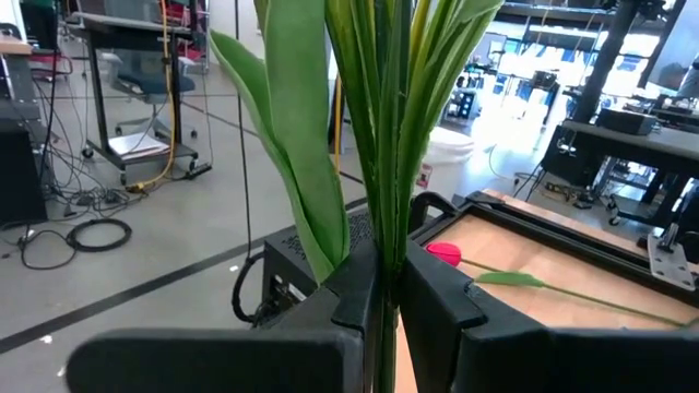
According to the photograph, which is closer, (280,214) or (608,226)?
(280,214)

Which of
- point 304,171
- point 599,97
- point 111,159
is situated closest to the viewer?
point 304,171

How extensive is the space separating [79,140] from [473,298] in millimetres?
3384

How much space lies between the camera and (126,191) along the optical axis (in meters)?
2.225

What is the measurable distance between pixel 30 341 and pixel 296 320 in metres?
1.704

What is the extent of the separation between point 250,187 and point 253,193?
12.2cm

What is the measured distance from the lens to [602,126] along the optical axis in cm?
101.2

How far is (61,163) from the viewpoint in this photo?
2.377 meters

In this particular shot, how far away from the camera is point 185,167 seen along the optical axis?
8.742 ft

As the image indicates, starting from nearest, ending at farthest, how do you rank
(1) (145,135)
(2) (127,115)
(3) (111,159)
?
(3) (111,159) → (1) (145,135) → (2) (127,115)

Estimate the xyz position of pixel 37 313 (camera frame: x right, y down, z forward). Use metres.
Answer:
(-1.212, 0.438, 1.349)

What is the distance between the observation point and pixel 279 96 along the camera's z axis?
0.090m

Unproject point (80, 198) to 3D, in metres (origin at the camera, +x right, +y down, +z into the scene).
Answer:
(-1.601, -0.012, 2.060)

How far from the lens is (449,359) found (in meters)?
0.063

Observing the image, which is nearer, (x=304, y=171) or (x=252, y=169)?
(x=304, y=171)

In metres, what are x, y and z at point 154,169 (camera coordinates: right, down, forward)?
(-1.402, -0.215, 2.493)

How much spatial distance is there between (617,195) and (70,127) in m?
4.841

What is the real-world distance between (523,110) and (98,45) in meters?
4.440

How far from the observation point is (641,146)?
35.87 inches

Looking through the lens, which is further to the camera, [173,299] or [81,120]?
[81,120]

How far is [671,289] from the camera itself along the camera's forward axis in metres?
0.505

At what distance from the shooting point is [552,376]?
0.035 metres

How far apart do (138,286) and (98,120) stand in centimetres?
145.9
